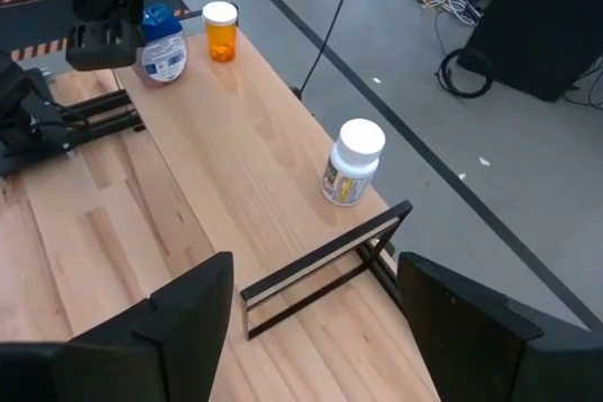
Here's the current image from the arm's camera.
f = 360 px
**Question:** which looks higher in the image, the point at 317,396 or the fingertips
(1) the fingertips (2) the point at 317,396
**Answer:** (1) the fingertips

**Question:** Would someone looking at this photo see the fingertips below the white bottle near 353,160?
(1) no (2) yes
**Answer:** (2) yes

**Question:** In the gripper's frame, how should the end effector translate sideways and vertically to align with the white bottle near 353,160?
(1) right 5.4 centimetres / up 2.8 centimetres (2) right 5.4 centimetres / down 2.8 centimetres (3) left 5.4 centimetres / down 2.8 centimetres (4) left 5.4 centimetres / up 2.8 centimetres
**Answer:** (2) right 5.4 centimetres / down 2.8 centimetres

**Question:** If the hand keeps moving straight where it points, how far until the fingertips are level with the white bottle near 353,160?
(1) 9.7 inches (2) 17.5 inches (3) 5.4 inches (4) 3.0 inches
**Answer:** (1) 9.7 inches

